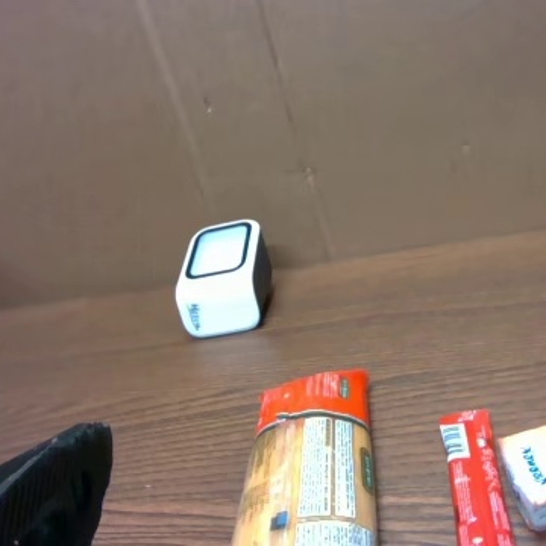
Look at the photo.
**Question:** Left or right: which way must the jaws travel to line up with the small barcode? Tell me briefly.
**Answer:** right

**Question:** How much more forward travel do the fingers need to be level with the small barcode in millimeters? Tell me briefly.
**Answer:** Close to 181 mm.

